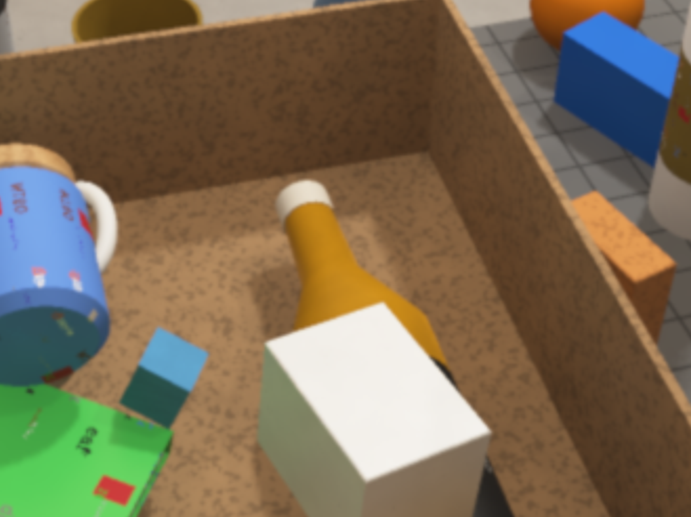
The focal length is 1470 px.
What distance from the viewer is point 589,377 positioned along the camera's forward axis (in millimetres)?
715

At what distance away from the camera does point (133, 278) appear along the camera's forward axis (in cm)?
82.7

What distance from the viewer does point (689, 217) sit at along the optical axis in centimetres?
85.5

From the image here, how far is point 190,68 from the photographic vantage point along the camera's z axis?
0.82 m

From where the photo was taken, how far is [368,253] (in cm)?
84.7

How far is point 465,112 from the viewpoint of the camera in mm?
825

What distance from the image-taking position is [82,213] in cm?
69.0
